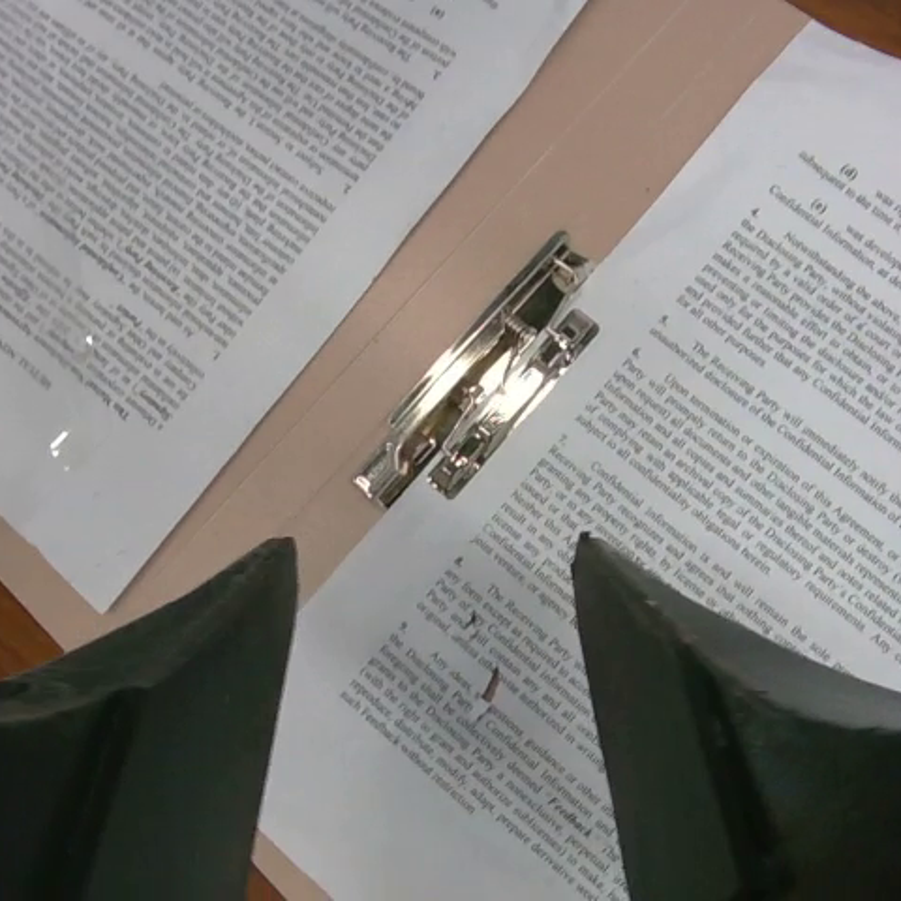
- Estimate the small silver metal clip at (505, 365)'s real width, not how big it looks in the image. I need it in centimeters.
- 3.1 centimeters
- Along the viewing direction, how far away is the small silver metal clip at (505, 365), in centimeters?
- 22.6 centimeters
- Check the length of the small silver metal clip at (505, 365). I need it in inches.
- 3.9 inches
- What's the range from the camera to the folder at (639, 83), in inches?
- 9.2 inches
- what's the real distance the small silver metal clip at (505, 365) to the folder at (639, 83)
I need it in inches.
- 4.0 inches
